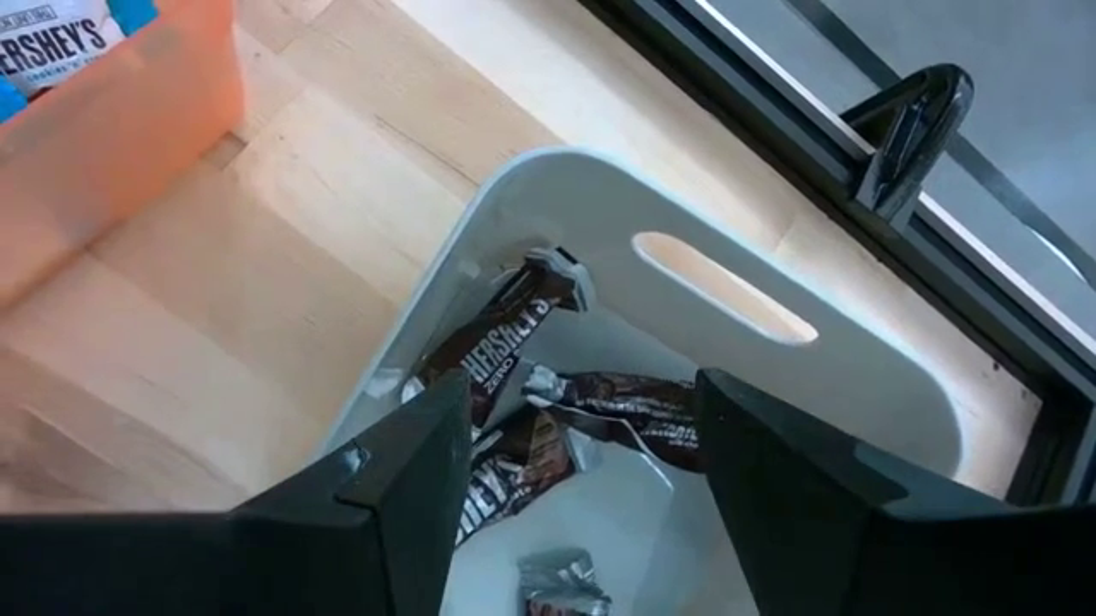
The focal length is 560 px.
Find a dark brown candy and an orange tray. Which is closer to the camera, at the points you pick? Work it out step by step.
Dark brown candy: pixel (629, 409), depth ≈ 18.0 cm
Orange tray: pixel (105, 139), depth ≈ 13.4 cm
Compare the depths: 13.4 < 18.0
Answer: orange tray
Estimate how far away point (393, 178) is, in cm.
19.4
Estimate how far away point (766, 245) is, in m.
0.226
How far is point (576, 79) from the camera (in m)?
0.216
